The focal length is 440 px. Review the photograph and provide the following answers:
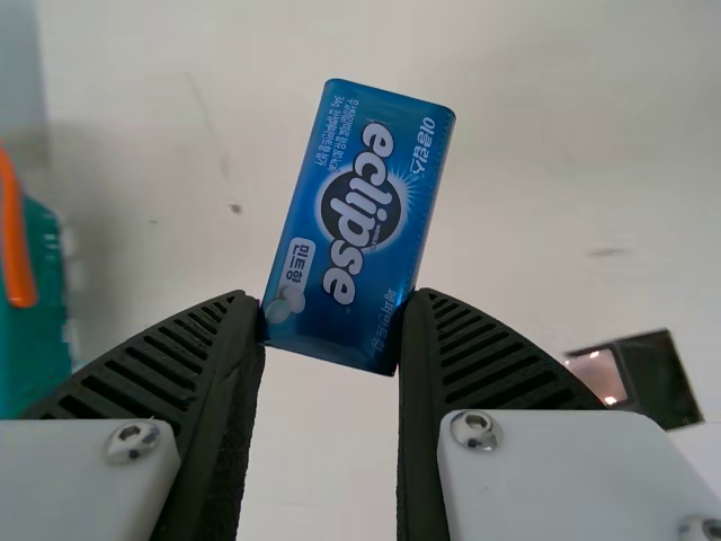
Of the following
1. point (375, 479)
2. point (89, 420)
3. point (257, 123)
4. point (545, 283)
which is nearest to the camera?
point (89, 420)

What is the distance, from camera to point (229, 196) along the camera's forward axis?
1.027 feet

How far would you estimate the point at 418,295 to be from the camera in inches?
4.74

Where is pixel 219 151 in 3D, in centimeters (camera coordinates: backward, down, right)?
(-32.1, -8.2, -10.4)

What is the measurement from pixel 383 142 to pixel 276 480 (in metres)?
0.232

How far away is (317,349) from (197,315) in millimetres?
32

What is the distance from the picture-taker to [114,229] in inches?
12.30

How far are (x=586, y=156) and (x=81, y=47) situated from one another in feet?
1.296

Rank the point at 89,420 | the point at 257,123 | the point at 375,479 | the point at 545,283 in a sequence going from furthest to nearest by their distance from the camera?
the point at 257,123 → the point at 545,283 → the point at 375,479 → the point at 89,420

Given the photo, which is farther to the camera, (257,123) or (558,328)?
(257,123)

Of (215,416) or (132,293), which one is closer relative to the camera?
(215,416)

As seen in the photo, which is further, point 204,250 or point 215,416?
point 204,250

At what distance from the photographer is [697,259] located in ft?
0.941

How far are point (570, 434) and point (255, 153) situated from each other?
0.970 ft

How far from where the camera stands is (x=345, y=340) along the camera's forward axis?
0.380 feet

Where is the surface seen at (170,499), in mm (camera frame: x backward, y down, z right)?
(-63, 34, -28)

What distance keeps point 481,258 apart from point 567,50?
0.174 m

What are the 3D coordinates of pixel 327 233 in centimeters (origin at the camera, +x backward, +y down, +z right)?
(-11.8, -0.8, -0.9)

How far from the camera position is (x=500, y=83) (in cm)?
32.1

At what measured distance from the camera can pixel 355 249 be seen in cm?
11.7

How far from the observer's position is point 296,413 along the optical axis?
0.278 meters

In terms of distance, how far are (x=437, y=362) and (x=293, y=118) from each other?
0.273m

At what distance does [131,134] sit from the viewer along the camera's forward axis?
328 millimetres
